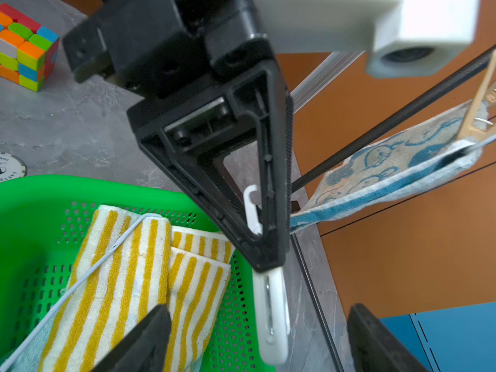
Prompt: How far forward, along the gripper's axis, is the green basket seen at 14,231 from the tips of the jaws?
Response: Approx. 91mm.

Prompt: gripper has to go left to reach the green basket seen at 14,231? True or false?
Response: True.

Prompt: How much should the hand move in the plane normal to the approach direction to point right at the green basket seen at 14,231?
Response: Left: 207mm, then down: 29mm.

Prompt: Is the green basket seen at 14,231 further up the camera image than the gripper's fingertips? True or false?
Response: True.

